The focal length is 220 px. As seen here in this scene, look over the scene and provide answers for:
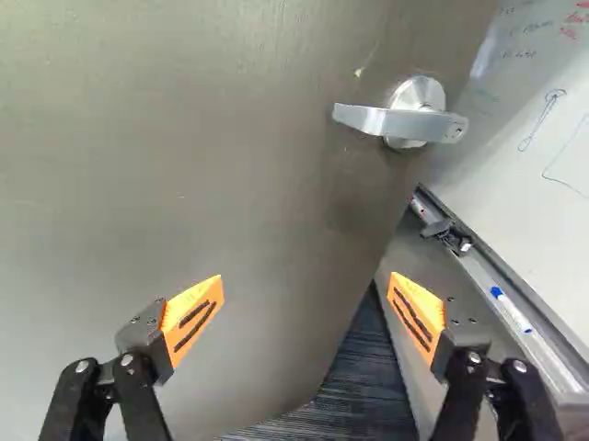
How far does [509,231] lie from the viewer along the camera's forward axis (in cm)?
56.6

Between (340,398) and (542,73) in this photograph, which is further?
(340,398)

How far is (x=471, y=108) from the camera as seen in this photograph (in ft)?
2.538

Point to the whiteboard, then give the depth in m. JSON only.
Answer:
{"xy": [525, 110], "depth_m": 0.560}

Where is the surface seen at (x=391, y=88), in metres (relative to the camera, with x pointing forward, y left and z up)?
(0.279, -0.116, 0.183)

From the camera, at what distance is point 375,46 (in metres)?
0.244

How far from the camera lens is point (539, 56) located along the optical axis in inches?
20.62

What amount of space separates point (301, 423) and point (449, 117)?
3.295ft

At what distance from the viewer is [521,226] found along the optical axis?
53.3 cm

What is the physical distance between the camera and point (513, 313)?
0.471 metres

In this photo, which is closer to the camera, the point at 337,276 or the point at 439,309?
the point at 439,309

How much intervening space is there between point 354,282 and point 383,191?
22.5 centimetres

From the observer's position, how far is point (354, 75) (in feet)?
0.836

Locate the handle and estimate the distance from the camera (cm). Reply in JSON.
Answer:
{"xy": [377, 120], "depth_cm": 22.2}

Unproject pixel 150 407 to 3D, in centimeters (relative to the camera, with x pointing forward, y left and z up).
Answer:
(8.2, 5.8, -6.9)

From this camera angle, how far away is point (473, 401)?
0.085m

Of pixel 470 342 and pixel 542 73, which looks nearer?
pixel 470 342

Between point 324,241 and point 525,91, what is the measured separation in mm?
713

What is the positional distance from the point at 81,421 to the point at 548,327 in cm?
70.1

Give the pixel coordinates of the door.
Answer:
[185, 184]
